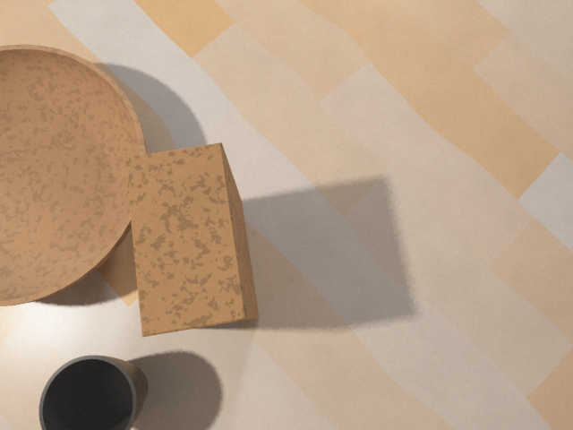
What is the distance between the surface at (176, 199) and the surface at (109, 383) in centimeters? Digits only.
15.7
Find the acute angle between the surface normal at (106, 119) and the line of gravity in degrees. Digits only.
38
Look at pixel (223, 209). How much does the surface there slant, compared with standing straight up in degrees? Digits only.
90
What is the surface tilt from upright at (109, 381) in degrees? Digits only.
90
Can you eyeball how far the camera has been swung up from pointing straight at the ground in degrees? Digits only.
12
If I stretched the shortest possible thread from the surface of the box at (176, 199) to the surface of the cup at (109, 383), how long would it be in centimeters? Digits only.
3.1
